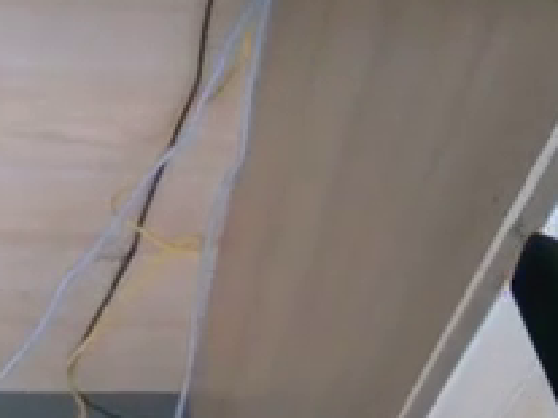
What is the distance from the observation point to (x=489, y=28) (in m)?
0.459

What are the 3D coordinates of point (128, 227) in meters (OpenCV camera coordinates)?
(-0.178, 0.024, 1.072)

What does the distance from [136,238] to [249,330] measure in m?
0.221

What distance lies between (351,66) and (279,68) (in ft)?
0.645

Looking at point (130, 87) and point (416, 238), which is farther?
point (130, 87)

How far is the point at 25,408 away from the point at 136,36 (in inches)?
23.80

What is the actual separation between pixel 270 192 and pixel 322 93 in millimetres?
164

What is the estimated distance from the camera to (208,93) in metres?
0.951

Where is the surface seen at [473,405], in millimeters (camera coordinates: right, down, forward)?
(102, 106, 499)

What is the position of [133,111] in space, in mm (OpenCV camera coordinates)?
(-152, -101, 960)

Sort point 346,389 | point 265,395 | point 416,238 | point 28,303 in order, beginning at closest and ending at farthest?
1. point 416,238
2. point 346,389
3. point 265,395
4. point 28,303

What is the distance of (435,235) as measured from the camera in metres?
0.517

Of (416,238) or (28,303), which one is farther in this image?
(28,303)

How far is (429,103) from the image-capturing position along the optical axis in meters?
0.532

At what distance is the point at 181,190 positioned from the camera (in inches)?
41.03

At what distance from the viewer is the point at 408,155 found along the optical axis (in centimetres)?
55.6

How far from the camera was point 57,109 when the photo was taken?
3.101ft

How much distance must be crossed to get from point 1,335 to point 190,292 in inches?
10.40

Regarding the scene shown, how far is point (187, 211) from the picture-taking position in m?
1.068

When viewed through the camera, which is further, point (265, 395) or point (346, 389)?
point (265, 395)

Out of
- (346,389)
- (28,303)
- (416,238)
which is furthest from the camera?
(28,303)

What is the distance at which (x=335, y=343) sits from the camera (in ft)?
2.207

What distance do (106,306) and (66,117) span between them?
30.8 cm
